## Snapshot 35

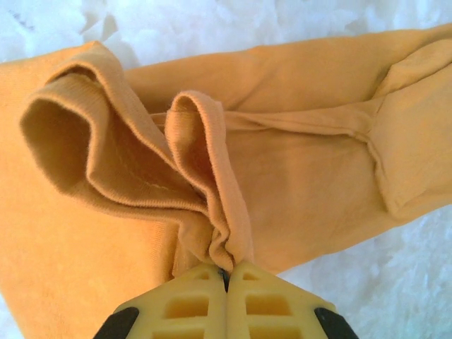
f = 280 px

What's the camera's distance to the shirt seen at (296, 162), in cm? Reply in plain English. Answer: The camera sees the shirt seen at (296, 162) at a depth of 21.0 centimetres.
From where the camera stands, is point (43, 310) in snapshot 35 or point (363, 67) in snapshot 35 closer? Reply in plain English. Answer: From the camera's viewpoint, the closer of point (43, 310) in snapshot 35 and point (363, 67) in snapshot 35 is point (43, 310) in snapshot 35.
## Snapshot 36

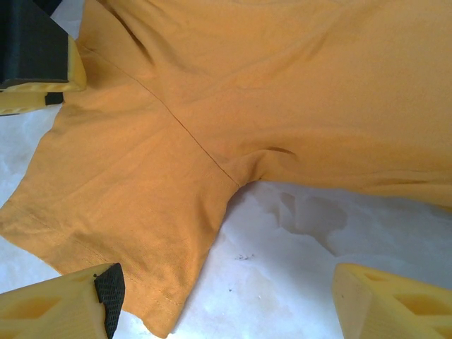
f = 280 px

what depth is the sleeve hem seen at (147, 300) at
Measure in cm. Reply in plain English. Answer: The depth of the sleeve hem seen at (147, 300) is 17.6 centimetres.
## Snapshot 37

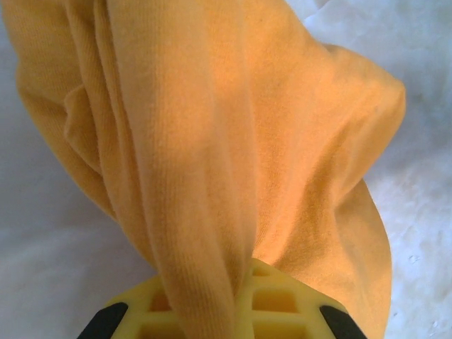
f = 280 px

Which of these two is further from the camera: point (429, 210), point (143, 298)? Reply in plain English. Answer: Comparing point (429, 210) with point (143, 298), the object at greater depth is point (429, 210).
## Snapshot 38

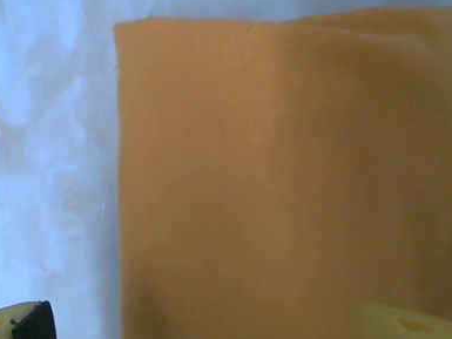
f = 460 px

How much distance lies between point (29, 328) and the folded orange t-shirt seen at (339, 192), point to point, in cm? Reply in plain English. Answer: Going straight from point (29, 328) to the folded orange t-shirt seen at (339, 192) covers 9.3 centimetres.
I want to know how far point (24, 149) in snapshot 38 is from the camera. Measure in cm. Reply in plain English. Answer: The camera is separated from point (24, 149) in snapshot 38 by 13.8 centimetres.
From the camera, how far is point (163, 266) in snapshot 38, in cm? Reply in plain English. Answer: Measured from the camera, point (163, 266) in snapshot 38 is 13.8 centimetres away.
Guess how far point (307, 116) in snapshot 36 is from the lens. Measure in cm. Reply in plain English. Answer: Point (307, 116) in snapshot 36 lies at roughly 17.8 centimetres from the camera.
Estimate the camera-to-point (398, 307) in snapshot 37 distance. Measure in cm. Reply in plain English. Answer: Point (398, 307) in snapshot 37 has a depth from the camera of 23.9 centimetres.
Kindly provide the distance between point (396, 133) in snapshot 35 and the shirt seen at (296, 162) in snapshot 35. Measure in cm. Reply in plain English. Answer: From point (396, 133) in snapshot 35 to the shirt seen at (296, 162) in snapshot 35 it is 9.4 centimetres.
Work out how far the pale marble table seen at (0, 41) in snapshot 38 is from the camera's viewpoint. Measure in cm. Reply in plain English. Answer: Relative to the camera, the pale marble table seen at (0, 41) in snapshot 38 sits at a depth of 13.4 centimetres.
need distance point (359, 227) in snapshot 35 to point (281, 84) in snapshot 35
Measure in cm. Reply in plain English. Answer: Point (281, 84) in snapshot 35 lies at a distance from point (359, 227) in snapshot 35 of about 15.2 centimetres.
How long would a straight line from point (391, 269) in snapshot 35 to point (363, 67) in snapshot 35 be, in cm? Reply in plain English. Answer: The estimated distance from point (363, 67) in snapshot 35 to point (391, 269) in snapshot 35 is 21.9 centimetres.
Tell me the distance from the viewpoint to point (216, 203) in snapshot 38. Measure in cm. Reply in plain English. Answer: Seen from the camera, point (216, 203) in snapshot 38 lies at a depth of 13.7 centimetres.
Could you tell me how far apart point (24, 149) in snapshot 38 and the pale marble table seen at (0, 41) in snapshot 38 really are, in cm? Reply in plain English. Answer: In the real scene, point (24, 149) in snapshot 38 and the pale marble table seen at (0, 41) in snapshot 38 are separated by 3.3 centimetres, point to point.
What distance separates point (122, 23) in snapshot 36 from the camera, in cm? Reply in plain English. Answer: Seen from the camera, point (122, 23) in snapshot 36 lies at a depth of 26.0 centimetres.
